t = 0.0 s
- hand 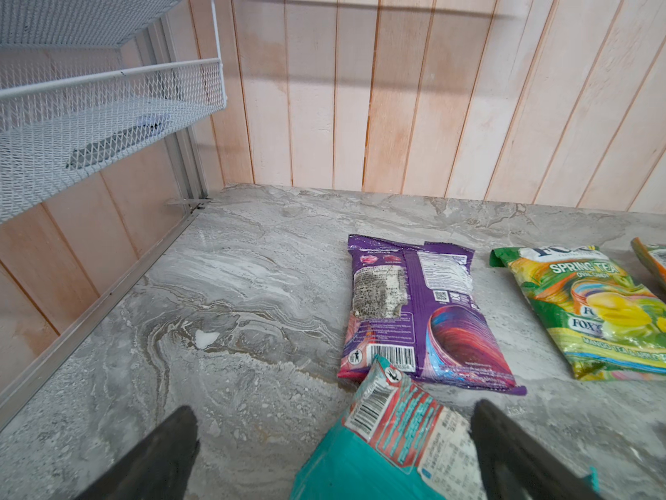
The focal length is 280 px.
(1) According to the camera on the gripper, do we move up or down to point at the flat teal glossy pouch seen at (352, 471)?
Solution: down
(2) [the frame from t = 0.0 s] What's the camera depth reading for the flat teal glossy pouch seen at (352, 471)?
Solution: 147mm
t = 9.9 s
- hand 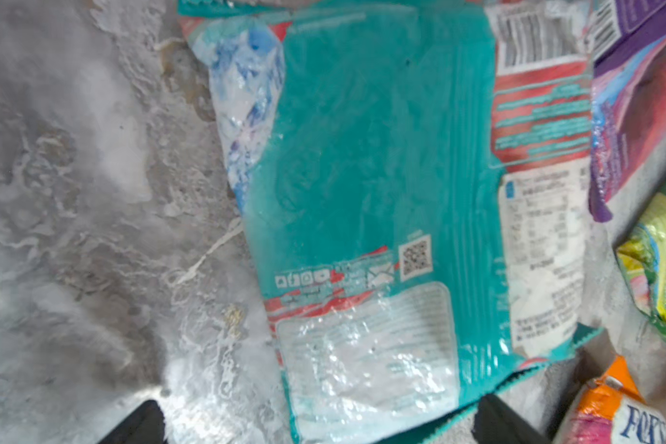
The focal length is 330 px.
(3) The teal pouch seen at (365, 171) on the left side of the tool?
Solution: nope
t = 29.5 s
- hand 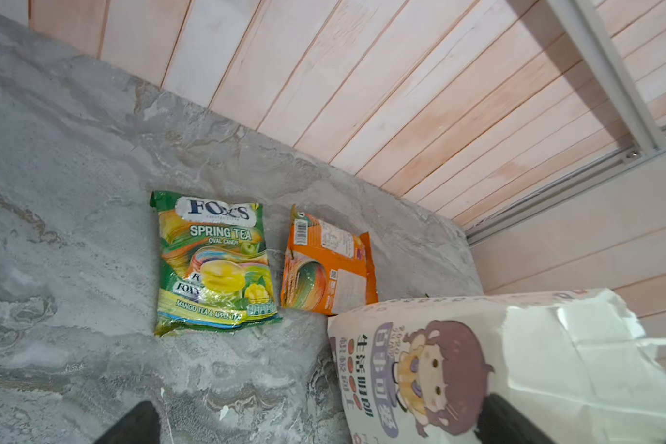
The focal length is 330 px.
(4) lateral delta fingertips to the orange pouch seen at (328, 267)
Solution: 12mm right
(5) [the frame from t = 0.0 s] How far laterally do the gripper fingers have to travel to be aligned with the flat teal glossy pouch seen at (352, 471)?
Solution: 10mm right
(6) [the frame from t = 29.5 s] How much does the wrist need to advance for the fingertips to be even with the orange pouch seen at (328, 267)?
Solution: 302mm
